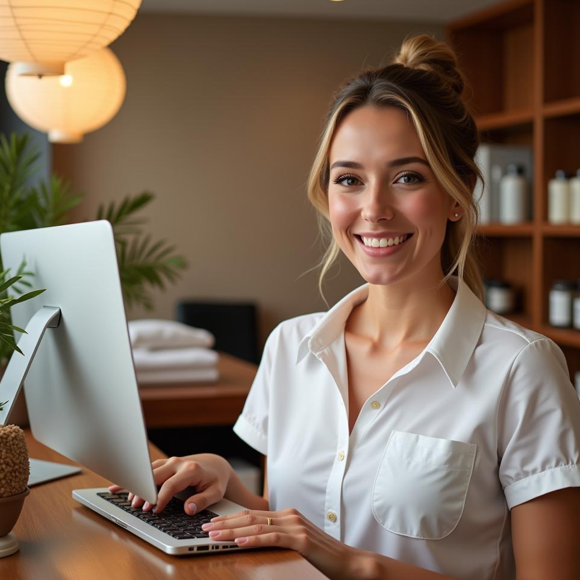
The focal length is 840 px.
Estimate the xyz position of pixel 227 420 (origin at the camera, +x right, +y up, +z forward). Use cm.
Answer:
(-19, -40, 261)

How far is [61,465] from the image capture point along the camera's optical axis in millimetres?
1563

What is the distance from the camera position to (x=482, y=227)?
378 cm

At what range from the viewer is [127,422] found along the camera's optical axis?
1.09m

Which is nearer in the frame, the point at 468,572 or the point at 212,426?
the point at 468,572

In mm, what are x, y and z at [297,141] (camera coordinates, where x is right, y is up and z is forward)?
(40, 818, 4650)

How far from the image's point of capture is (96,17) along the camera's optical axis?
1705 millimetres

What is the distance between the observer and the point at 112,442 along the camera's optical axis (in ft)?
3.76

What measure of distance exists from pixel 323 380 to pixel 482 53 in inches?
115

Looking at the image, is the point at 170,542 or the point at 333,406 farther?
the point at 333,406

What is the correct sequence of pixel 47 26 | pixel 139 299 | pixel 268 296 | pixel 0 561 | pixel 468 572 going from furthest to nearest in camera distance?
pixel 268 296 → pixel 139 299 → pixel 47 26 → pixel 468 572 → pixel 0 561

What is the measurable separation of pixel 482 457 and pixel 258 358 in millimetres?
3361

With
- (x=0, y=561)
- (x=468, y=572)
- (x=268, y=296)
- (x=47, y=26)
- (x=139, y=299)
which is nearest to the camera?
(x=0, y=561)

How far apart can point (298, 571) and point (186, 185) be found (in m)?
3.65

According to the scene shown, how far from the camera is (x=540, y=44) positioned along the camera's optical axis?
339 centimetres

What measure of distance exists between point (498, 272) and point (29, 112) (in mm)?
2231

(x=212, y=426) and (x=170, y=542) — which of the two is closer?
(x=170, y=542)

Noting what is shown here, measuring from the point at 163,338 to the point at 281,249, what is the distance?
190 centimetres

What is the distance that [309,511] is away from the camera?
1.44m

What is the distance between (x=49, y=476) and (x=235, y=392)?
46.6 inches

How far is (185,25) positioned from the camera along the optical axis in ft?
14.6

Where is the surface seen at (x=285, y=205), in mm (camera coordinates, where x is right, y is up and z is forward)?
(-23, 469, 4668)

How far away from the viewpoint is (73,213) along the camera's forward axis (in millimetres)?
4344
